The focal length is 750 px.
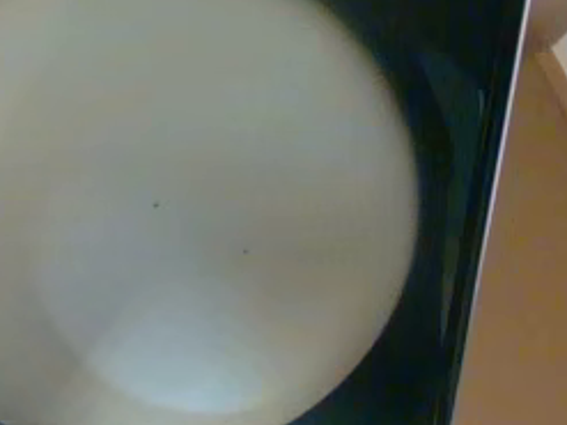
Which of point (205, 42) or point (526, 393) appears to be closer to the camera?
point (205, 42)

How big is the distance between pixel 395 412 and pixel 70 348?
0.126ft

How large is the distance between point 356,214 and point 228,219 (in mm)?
13

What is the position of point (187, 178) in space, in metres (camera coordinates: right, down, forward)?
(-0.010, -0.004, 0.076)

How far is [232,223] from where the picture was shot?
0.078 meters

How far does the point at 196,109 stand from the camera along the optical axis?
7.5 cm

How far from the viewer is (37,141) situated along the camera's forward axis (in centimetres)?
7.2

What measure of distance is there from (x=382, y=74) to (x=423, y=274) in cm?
2.2

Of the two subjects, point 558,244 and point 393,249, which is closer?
point 393,249

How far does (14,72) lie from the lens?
0.070 m

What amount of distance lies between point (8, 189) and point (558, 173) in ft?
3.144

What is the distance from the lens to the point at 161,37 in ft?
0.237

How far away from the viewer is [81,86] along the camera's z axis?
7.1 centimetres

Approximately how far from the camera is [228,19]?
73mm

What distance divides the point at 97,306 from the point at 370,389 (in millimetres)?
33

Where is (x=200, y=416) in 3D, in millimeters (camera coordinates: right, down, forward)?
(-9, 23, 84)

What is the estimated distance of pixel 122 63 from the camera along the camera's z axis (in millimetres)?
72

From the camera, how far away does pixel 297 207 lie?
79mm

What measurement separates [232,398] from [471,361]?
884mm

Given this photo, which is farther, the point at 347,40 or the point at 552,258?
the point at 552,258

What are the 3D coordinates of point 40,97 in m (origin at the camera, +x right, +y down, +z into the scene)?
(-0.024, -0.011, 0.071)
